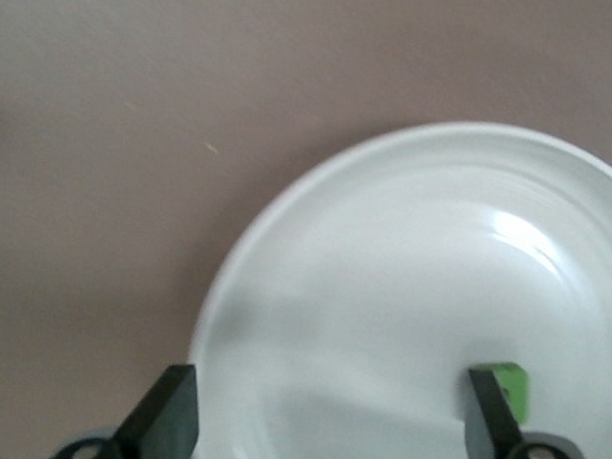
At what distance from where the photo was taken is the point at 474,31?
0.216 m

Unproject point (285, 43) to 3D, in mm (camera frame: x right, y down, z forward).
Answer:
(-8, -71, 216)

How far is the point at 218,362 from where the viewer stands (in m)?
0.210

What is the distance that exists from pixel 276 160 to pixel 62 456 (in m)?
0.129

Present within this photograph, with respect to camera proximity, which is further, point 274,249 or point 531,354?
point 531,354

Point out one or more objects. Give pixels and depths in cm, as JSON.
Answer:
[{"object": "plate", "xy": [384, 255], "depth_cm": 22.0}]

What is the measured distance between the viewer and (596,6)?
0.215 m

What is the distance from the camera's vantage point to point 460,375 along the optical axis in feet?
0.752

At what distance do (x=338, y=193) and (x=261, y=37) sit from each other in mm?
67

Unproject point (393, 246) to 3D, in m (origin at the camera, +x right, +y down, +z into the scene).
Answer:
(0.034, 0.006, 0.219)

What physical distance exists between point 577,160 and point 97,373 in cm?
19.7

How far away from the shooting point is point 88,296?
0.228 metres

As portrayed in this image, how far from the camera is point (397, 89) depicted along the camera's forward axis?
8.61 inches

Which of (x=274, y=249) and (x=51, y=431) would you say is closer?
(x=274, y=249)

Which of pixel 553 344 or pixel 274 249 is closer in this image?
pixel 274 249

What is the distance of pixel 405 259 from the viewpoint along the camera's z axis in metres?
0.220

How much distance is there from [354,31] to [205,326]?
0.122 meters

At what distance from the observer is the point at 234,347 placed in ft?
0.695
